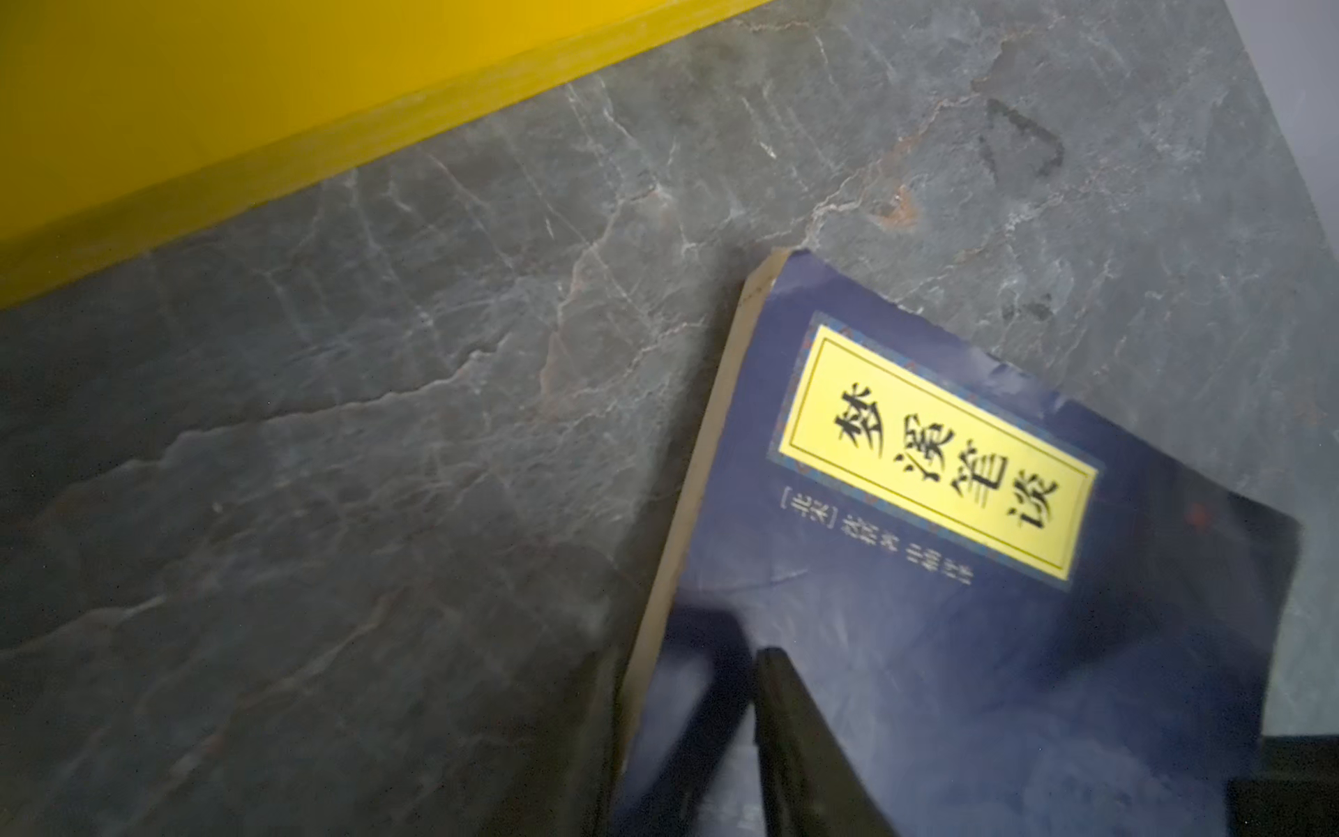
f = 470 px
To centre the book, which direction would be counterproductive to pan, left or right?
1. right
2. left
2. left
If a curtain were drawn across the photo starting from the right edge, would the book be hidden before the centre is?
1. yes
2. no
1. yes
